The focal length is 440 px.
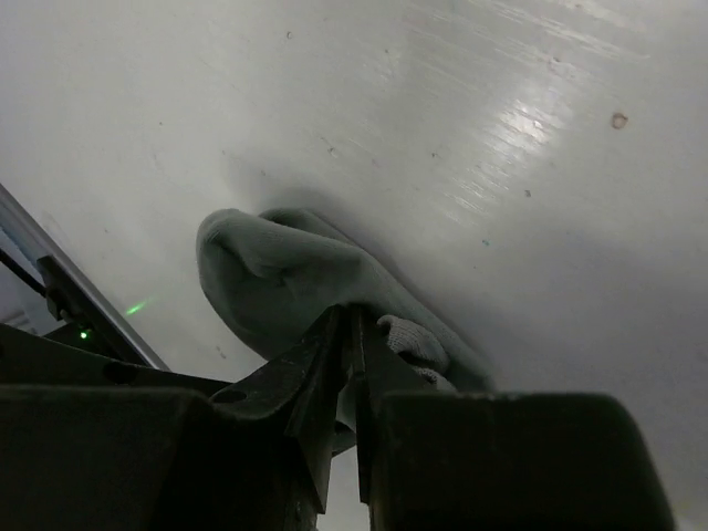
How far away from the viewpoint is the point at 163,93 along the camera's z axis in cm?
17.4

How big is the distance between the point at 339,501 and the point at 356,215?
0.174 m

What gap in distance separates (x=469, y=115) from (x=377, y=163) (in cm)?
3.1

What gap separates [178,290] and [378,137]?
177 millimetres

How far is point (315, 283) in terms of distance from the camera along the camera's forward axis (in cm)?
14.9

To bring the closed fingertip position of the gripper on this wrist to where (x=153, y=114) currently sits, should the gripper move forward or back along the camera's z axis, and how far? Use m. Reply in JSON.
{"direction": "forward", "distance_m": 0.036}

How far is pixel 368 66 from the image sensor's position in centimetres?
11.1

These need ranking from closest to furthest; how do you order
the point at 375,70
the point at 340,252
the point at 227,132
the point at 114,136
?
the point at 375,70
the point at 340,252
the point at 227,132
the point at 114,136

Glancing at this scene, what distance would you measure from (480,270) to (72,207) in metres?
0.308

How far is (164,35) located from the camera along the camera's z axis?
15.8 centimetres

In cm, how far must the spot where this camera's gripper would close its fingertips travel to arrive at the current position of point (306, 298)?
1.7

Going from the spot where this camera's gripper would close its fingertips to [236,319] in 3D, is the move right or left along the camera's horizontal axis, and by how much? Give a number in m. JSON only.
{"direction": "left", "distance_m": 0.042}

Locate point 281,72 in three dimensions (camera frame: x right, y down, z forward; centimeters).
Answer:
(-2.4, -5.7, 13.0)

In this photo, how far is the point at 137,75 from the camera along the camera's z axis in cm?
18.0

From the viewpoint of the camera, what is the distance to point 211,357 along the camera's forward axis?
0.850ft

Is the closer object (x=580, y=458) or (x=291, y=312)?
(x=580, y=458)

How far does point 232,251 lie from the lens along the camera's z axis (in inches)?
5.82

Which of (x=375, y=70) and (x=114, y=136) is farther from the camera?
(x=114, y=136)

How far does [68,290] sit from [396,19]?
1.262 feet

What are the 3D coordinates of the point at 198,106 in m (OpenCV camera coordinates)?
(-0.062, -0.059, 0.163)

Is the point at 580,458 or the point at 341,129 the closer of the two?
the point at 580,458

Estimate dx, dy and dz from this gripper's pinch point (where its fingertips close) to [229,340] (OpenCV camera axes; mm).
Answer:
(-66, 23, 84)

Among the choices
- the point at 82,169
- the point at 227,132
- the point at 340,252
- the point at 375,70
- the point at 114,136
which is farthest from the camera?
the point at 82,169

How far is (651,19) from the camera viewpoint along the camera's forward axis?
7.3 centimetres

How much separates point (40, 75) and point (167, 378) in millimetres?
217

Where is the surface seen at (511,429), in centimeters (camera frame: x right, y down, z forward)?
(1.1, 1.2, 3.2)

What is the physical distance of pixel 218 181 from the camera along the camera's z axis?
0.175m
